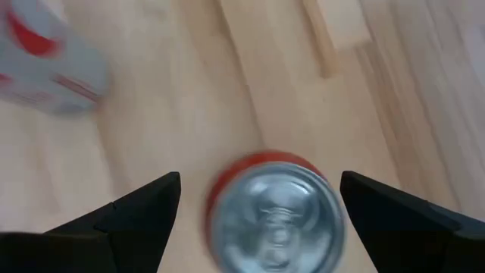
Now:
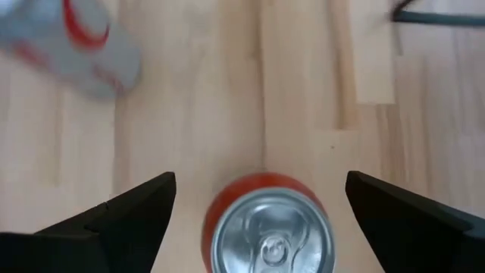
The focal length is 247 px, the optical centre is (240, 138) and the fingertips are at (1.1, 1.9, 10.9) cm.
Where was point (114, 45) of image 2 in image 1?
[73, 51]
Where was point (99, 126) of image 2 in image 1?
[80, 141]
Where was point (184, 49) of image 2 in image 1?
[148, 42]
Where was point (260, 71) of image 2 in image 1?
[231, 46]
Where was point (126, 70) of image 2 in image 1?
[95, 77]
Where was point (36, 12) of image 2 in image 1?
out of view
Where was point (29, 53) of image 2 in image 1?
out of view
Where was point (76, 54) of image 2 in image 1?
[34, 65]
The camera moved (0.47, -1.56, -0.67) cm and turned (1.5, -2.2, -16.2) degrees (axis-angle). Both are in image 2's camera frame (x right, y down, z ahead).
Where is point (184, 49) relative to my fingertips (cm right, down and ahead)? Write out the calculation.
Same point in image 1: (148, 42)
Lens distortion: small
With the camera's turn undone = (148, 42) rotated by (-1.5, 2.2, 16.2) degrees = (188, 30)
Shift in y = 30 - 49 = -19 px
Pixels from centre = 30 - 138 = -108 px
Depth = (focal length · move down - pixels from centre · move ahead) / shift = (247 · (-1.56) - (-108) · (-0.67)) / (-19) = (-385.32 - 72.36) / (-19) = -457.68 / (-19) = 24.1 cm
Right of the camera = (x - centre x) · depth / focal length = (184 - 240) · 24.1 / 247 = -5.5 cm
Down from the camera = (y - centre y) · depth / focal length = (49 - 138) · 24.1 / 247 = -8.7 cm
From the fingertips = (right, down, depth) - fingertips = (-5.5, -8.7, 24.1) - (1.1, 1.9, 10.9) = (-6.6, -10.6, 13.2) cm
Between the fingers? no
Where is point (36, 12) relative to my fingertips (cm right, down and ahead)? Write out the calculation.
Same point in image 1: out of view, so can't triangulate
Estimated depth ≈ 11.4 cm
Right of the camera = (x - centre x) · depth / focal length = (36 - 240) · 11.4 / 247 = -9.4 cm
Down from the camera = (y - centre y) · depth / focal length = (12 - 138) · 11.4 / 247 = -5.8 cm
From the fingertips = (right, down, depth) - fingertips = (-9.4, -5.8, 11.4) - (1.1, 1.9, 10.9) = (-10.5, -7.7, 0.5) cm
Between the fingers? no
